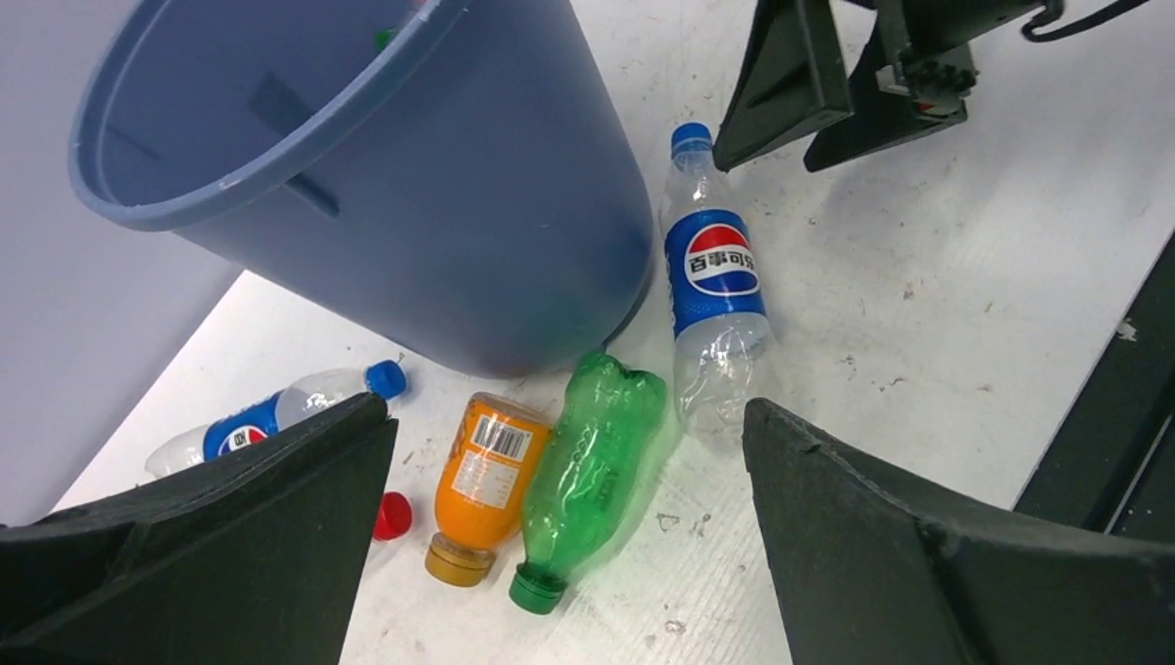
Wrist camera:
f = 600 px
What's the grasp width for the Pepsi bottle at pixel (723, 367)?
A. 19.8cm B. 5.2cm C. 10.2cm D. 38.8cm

B

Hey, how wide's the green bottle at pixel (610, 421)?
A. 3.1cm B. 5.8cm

B

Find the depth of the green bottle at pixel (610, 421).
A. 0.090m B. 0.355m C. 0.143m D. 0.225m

B

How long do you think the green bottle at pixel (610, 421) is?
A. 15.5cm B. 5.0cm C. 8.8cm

A

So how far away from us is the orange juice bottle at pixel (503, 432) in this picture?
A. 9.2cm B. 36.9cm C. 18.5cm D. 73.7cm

B

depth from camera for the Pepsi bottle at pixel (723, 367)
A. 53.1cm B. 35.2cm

B

